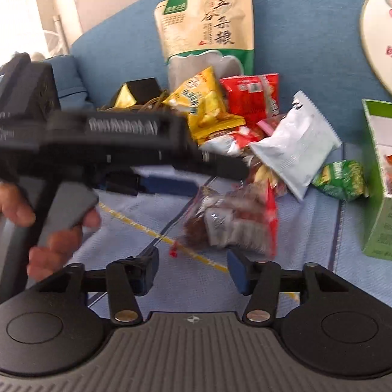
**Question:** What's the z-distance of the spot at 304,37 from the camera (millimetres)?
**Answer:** 245 millimetres

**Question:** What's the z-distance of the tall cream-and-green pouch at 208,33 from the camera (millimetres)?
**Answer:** 276 millimetres

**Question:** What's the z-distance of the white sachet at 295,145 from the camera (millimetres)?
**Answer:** 197 millimetres

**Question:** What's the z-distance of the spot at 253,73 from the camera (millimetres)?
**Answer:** 315 millimetres

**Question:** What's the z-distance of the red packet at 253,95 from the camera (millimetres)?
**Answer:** 283 millimetres

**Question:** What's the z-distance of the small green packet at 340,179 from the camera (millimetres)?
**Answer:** 186 millimetres

